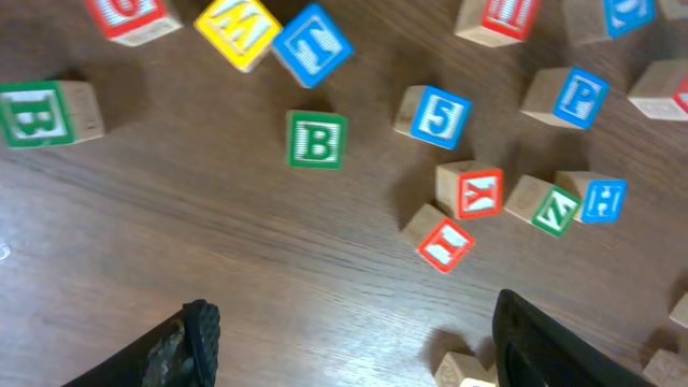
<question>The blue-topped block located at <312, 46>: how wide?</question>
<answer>3.3 cm</answer>
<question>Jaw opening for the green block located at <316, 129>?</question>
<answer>3.2 cm</answer>
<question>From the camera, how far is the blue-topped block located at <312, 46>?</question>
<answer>17.9 cm</answer>
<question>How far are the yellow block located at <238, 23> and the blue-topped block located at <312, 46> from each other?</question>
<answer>3.8 cm</answer>
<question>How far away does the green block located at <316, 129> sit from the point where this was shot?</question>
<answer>19.2 cm</answer>
